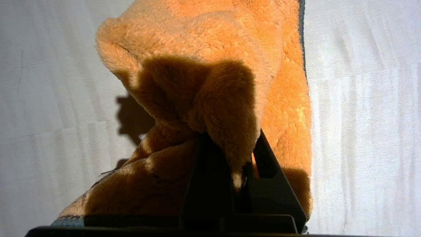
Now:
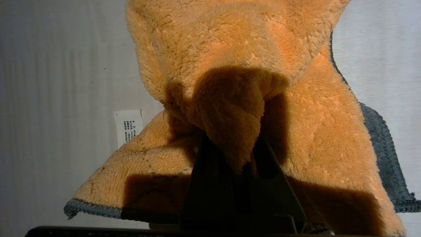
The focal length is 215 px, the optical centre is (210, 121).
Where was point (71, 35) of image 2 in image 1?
out of view
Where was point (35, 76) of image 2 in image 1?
out of view
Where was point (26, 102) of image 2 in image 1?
out of view
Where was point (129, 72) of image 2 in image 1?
[31, 176]
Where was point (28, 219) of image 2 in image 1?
out of view
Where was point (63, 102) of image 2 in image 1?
out of view
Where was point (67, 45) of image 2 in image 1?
out of view
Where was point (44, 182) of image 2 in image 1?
out of view
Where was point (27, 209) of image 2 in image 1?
out of view
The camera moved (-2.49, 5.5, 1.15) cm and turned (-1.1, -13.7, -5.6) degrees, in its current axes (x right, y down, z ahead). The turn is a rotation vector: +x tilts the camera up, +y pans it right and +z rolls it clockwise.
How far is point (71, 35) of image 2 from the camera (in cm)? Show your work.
Same point in image 1: out of view, so can't triangulate
Depth ~ 14.9 cm
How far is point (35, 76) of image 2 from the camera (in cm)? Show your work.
Same point in image 1: out of view, so can't triangulate
Depth ~ 15.6 cm
